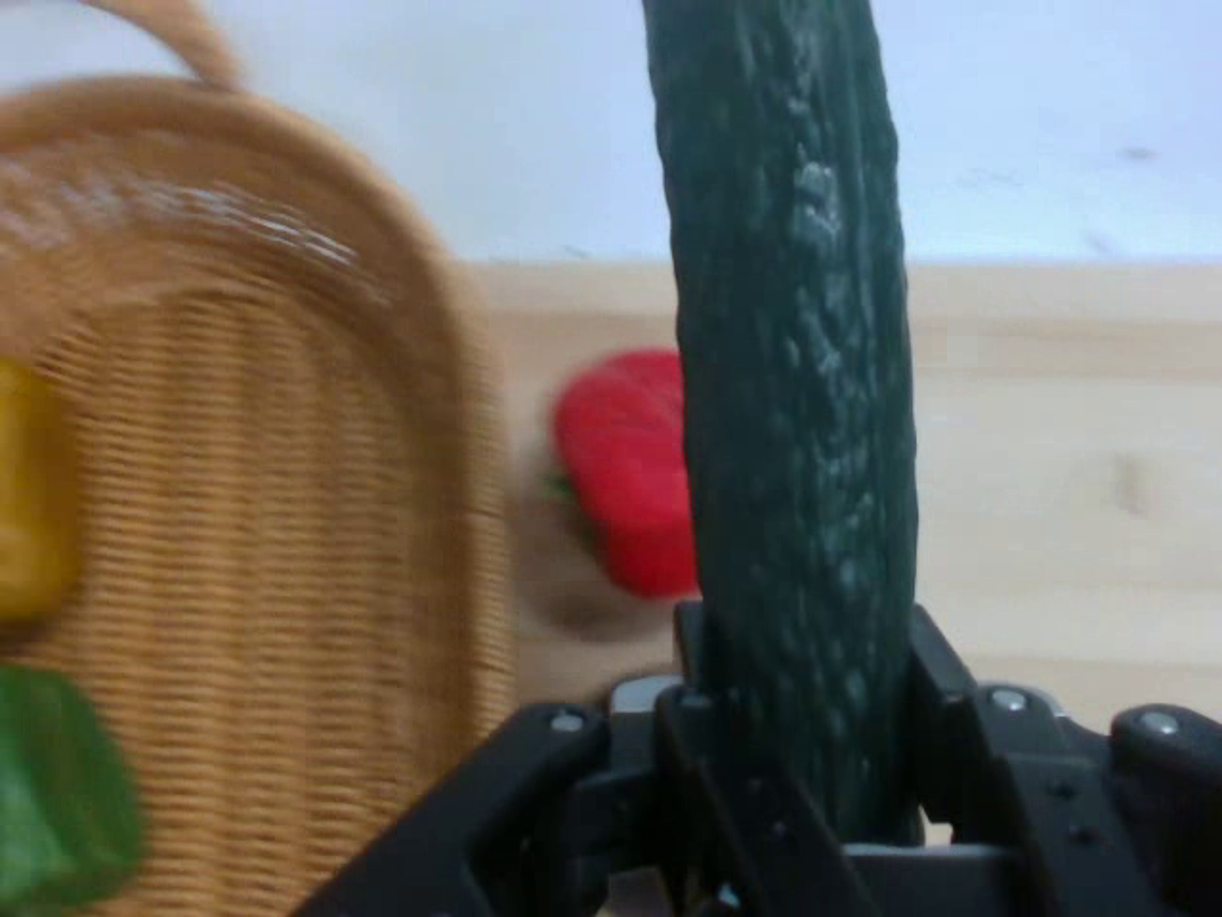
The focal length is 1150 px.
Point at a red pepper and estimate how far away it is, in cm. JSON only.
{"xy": [617, 425], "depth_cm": 35.1}
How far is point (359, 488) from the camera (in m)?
0.408
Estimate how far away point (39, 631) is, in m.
0.392
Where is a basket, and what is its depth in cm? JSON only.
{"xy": [256, 333], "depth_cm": 42.7}
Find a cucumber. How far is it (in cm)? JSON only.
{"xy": [778, 148], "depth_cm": 13.1}
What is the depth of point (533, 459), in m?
0.414
